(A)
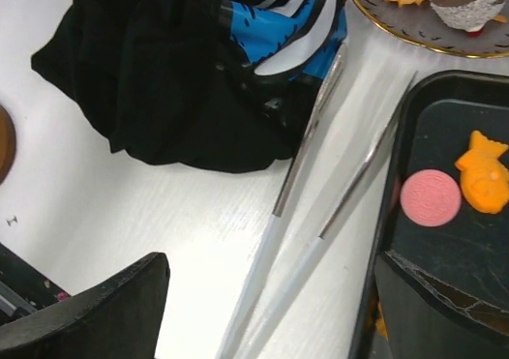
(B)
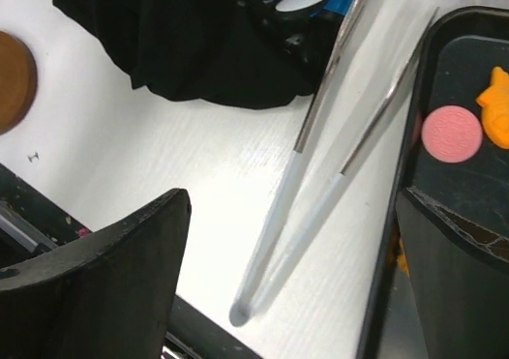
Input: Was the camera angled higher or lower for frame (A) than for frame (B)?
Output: higher
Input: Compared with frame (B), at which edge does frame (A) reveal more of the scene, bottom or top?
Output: top
